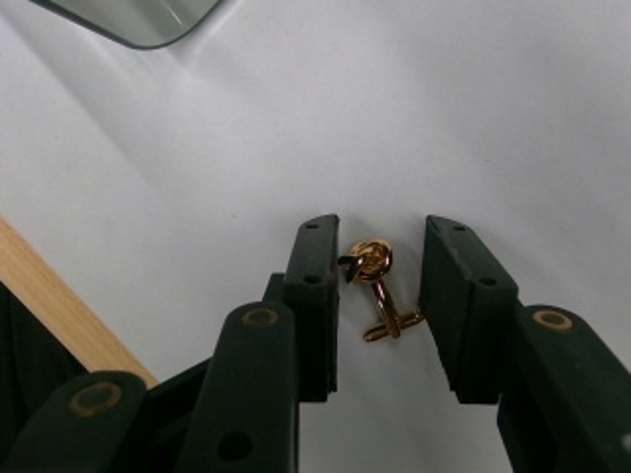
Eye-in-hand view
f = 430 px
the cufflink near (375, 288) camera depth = 111 mm
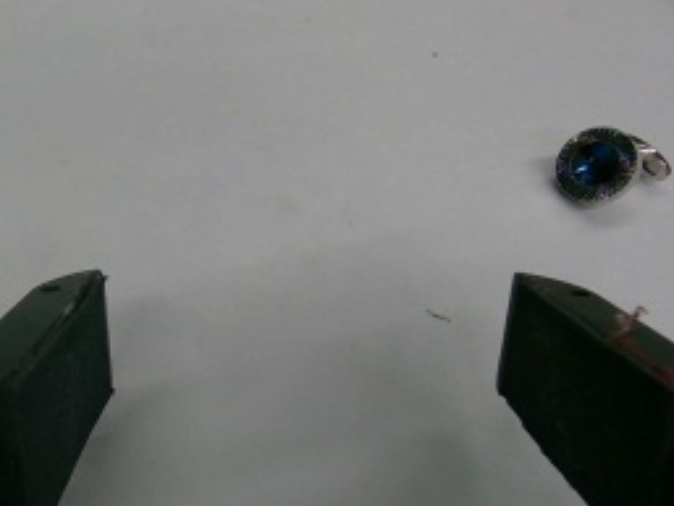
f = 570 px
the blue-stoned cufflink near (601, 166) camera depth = 153 mm
